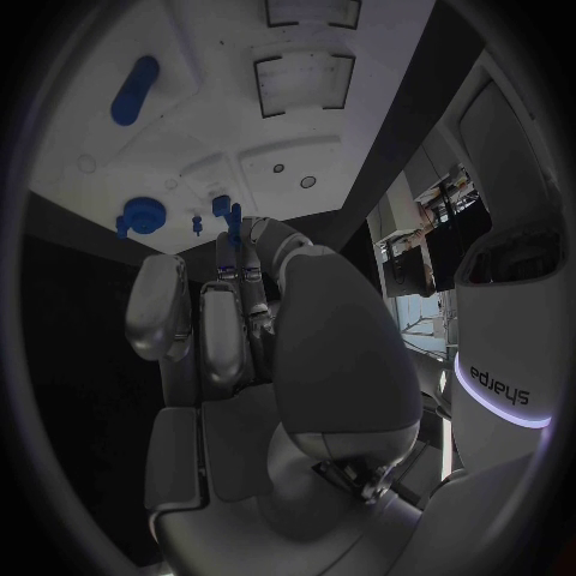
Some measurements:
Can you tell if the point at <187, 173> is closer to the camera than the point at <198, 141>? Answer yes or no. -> no
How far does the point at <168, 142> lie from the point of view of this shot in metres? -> approximately 0.099 metres
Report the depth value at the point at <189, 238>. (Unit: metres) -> approximately 0.264 metres
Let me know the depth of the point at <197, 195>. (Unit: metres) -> approximately 0.169 metres
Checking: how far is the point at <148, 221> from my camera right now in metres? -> approximately 0.157 metres
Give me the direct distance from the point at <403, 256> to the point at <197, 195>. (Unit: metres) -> approximately 1.725 metres
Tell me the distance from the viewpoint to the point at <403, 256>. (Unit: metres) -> approximately 1.318 metres
